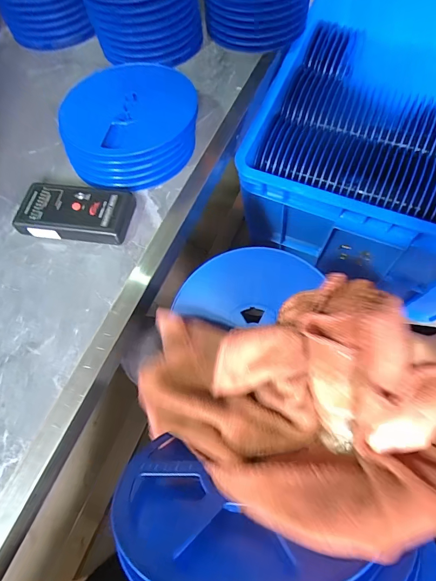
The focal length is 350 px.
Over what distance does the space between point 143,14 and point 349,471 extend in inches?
26.25

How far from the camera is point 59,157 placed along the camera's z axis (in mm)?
493

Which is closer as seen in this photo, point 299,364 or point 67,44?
point 299,364

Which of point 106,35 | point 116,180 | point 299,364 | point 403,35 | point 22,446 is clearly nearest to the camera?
point 299,364

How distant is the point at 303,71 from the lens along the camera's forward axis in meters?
0.637

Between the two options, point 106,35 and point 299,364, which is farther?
point 106,35

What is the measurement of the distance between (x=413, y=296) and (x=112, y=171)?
62.1 cm

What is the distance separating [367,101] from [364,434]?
66.5cm

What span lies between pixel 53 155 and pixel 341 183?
1.562ft

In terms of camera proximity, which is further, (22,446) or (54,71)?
(54,71)

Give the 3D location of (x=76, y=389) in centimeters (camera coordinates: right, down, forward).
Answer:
(-13.9, 9.7, 34.1)

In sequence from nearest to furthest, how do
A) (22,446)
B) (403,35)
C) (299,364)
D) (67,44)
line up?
(299,364)
(22,446)
(67,44)
(403,35)

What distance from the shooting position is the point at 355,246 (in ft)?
2.109

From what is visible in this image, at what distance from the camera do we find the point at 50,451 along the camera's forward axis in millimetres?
323

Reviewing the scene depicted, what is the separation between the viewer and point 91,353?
35.8 centimetres

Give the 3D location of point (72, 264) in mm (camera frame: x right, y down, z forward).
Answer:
(-172, -31, 412)

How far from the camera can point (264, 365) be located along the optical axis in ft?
0.675

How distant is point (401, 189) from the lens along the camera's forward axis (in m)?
0.593

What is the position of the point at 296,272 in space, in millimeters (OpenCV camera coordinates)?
(77, -18, 338)

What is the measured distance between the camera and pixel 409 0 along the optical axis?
0.675 metres

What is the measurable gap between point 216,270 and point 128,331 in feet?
0.463

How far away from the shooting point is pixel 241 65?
0.615 meters

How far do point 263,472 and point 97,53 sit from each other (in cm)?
72.3
